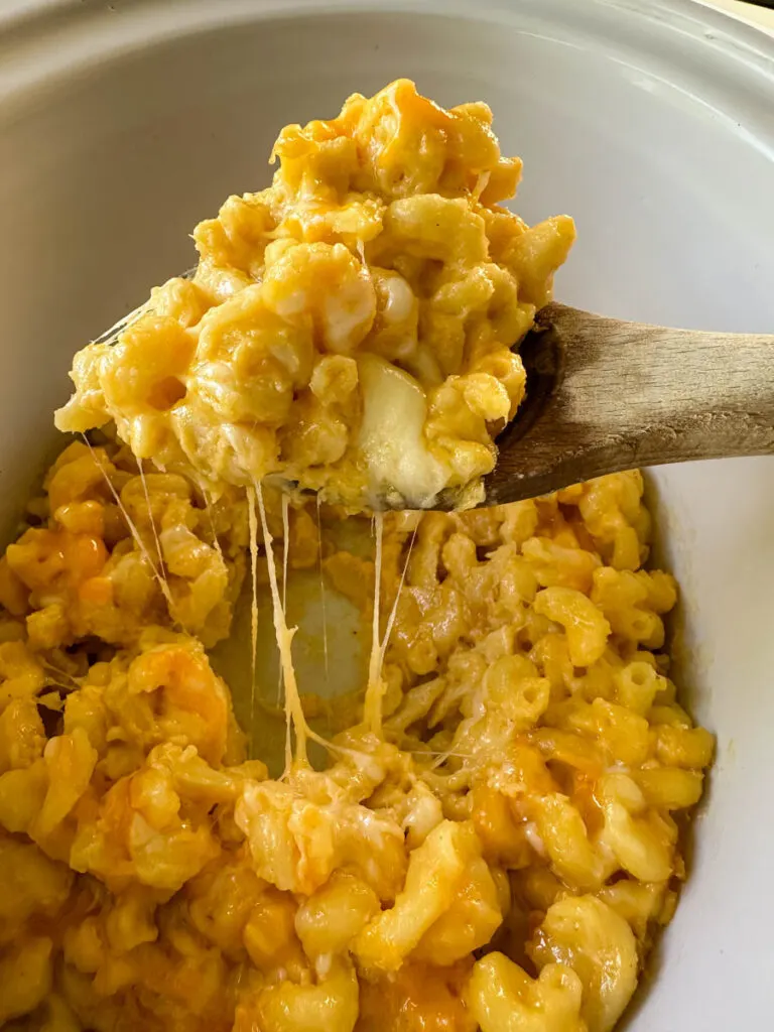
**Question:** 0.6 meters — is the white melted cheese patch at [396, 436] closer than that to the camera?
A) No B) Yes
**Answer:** B

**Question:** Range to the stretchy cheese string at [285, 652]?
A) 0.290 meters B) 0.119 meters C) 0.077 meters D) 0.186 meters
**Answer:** A

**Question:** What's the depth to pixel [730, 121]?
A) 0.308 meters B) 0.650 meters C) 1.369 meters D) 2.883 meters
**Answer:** A

